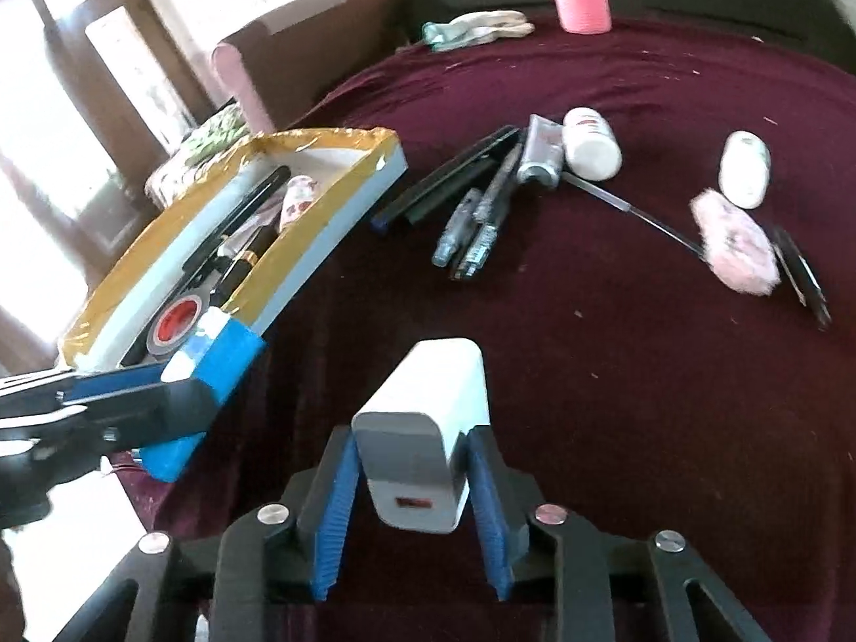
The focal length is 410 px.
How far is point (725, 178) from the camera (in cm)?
18.0
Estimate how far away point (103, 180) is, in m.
2.158
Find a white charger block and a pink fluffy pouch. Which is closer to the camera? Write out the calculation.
White charger block: at (410, 425), depth ~ 10.5 cm
Pink fluffy pouch: at (738, 250), depth ~ 13.3 cm
Depths: 10.5 < 13.3
Closer: white charger block
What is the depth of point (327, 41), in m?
1.230
